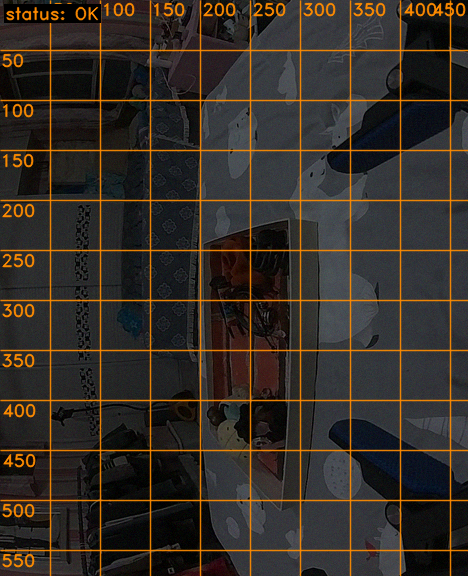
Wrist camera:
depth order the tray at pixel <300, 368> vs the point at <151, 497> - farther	The point at <151, 497>
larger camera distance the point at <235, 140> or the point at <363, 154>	The point at <235, 140>
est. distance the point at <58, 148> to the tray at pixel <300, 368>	410.7 centimetres
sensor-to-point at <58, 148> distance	309.3 centimetres
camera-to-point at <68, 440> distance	303.9 centimetres
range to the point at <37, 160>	308.0 centimetres
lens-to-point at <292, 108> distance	29.8 centimetres
